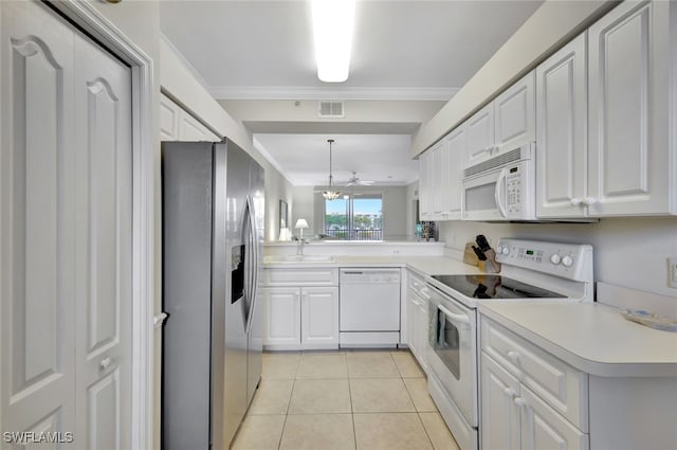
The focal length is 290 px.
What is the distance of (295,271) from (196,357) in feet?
5.15

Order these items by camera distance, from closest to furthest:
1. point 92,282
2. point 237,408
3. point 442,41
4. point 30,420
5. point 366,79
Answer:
1. point 30,420
2. point 92,282
3. point 237,408
4. point 442,41
5. point 366,79

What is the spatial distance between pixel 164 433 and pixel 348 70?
9.09ft

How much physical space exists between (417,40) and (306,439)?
9.51 ft

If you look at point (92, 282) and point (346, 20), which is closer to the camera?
point (92, 282)

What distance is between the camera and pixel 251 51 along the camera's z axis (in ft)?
7.93

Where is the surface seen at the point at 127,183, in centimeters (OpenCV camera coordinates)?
(-83, -16, 116)

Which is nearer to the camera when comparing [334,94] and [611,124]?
[611,124]

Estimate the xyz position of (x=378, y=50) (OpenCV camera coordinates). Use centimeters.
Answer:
(32, -142, 239)

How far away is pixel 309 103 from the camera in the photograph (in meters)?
3.12

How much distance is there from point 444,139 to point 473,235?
102 cm

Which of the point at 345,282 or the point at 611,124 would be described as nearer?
the point at 611,124

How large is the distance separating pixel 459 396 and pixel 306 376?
4.46 feet

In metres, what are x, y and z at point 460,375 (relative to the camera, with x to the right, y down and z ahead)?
(0.69, 0.85, 1.66)

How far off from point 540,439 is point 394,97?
9.77 ft

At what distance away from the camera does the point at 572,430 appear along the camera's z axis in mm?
924

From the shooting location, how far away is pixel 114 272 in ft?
3.59

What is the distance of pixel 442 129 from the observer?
2.65m

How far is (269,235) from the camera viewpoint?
5965mm

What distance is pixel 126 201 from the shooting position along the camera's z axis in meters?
1.15

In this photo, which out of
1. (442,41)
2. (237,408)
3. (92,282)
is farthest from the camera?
(442,41)

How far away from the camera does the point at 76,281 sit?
0.93 metres

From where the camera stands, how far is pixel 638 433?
0.89 m
